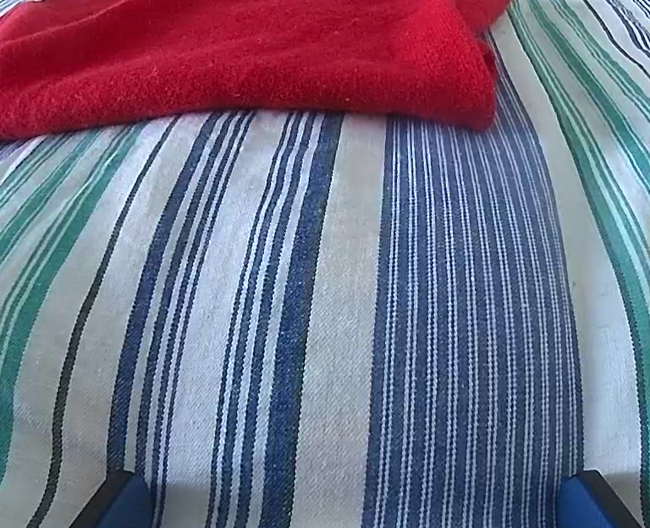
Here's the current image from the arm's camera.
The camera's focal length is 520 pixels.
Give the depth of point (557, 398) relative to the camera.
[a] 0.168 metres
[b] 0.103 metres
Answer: b
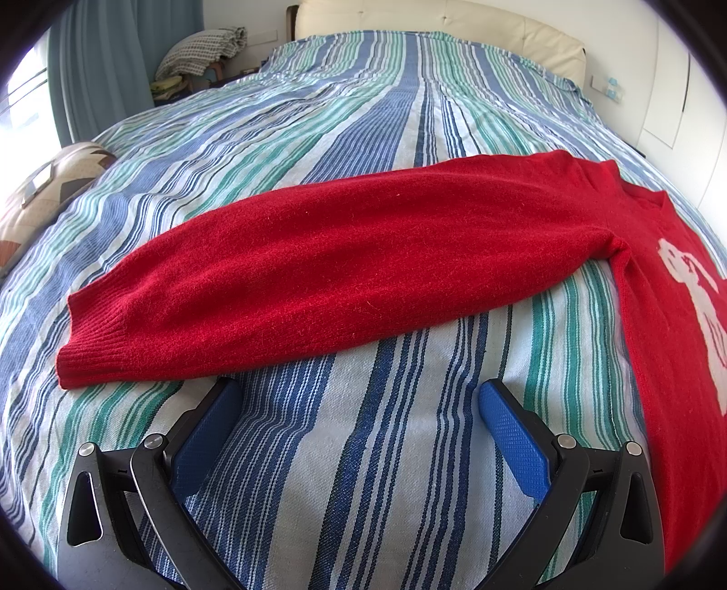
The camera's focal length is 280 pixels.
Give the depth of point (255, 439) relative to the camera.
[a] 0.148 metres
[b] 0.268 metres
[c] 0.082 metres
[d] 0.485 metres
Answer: c
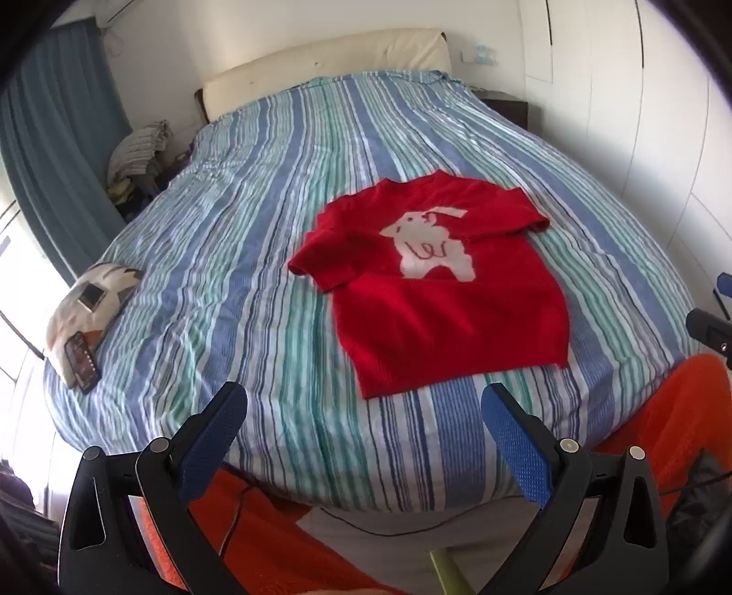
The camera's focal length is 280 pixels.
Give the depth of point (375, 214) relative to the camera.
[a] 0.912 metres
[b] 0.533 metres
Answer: b
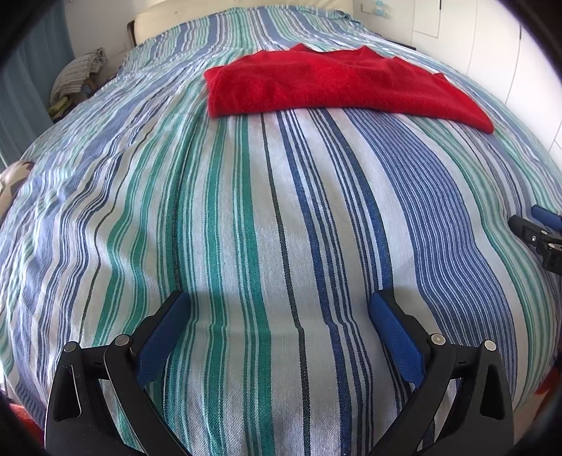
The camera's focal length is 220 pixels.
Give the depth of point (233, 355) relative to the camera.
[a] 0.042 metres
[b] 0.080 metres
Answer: b
